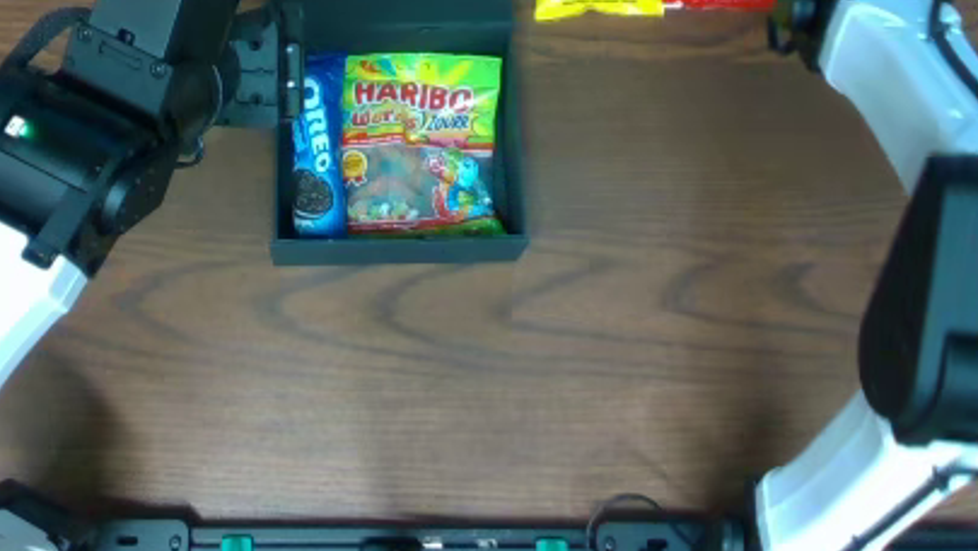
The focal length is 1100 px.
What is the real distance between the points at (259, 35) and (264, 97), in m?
0.036
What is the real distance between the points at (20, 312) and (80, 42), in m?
0.123
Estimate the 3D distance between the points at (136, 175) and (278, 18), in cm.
17.0
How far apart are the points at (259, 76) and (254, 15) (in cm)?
3.4
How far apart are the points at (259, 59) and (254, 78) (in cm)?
1.2
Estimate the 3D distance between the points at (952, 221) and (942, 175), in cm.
2.0
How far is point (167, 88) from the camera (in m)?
0.479
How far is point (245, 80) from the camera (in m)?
0.606
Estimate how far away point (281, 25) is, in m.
0.592
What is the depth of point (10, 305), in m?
0.422
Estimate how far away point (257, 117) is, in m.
0.612
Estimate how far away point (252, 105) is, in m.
0.610
